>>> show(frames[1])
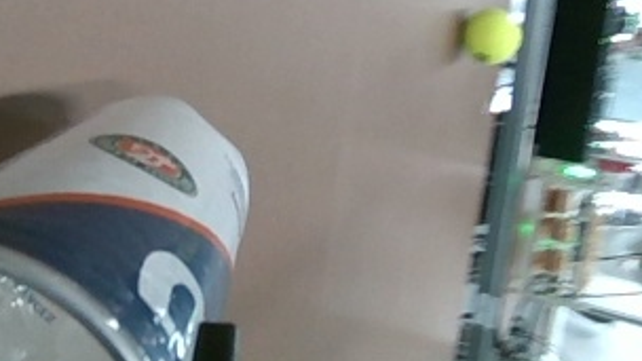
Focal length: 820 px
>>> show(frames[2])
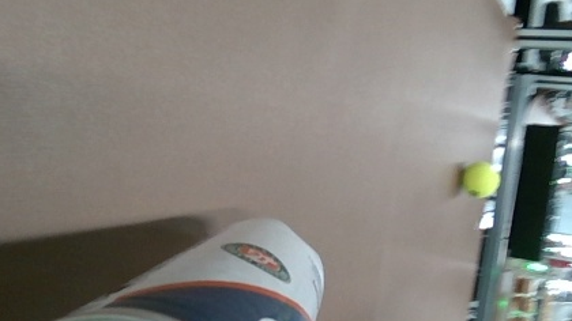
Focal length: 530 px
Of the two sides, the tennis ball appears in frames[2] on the right.
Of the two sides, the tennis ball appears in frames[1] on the right.
